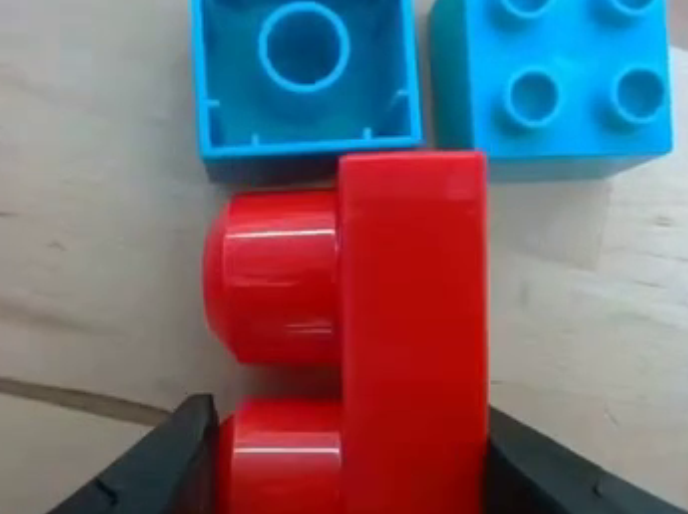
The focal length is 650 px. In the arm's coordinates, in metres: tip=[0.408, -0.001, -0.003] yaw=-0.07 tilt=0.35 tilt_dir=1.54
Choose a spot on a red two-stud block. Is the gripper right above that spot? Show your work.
Red two-stud block: at (383, 363)
Going straight down, the gripper lands at: (343, 433)
Error right in the image: about 0.003 m
Error up in the image: about 0.014 m
Image right, in the arm's axes = (cos(yaw), sin(yaw)) = (cos(-0.07), sin(-0.07)) = (0.998, -0.070)
Image up, in the arm's axes = (-sin(yaw), cos(yaw)) = (0.070, 0.998)
Move = error right * image right + error up * image up = 0.003 * (0.998, -0.070) + 0.014 * (0.070, 0.998) = (0.004, 0.014) m
New position = tip + move = (0.408, -0.001) + (0.004, 0.014) = (0.412, 0.013) m
Distance to move = sqrt(0.004^2 + 0.014^2) = 0.015 m
Lined up (within 0.02 m)? 0.015 < 0.02, so yes
